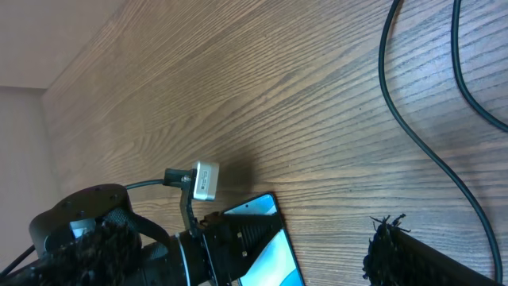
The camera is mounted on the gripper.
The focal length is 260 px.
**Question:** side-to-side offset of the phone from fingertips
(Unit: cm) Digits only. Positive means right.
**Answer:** 2.6

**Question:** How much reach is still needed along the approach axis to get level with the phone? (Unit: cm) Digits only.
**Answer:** 14.6

